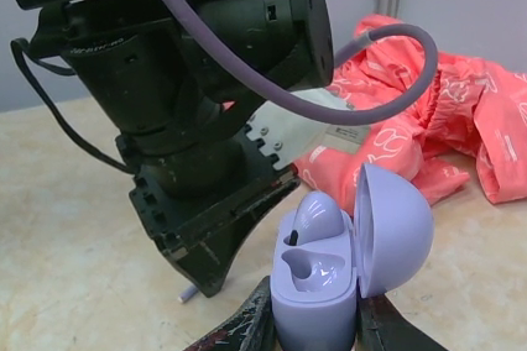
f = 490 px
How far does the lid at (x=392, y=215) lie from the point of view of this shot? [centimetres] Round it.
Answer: around 11 cm
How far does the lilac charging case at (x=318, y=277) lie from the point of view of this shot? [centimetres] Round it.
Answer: around 12 cm
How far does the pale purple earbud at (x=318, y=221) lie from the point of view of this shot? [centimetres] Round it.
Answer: around 13 cm
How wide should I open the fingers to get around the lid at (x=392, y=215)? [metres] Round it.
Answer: around 0.02 m
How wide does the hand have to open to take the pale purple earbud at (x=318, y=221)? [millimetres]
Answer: around 13 mm
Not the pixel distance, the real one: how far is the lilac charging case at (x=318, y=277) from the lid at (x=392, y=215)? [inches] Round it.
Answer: around 1 in
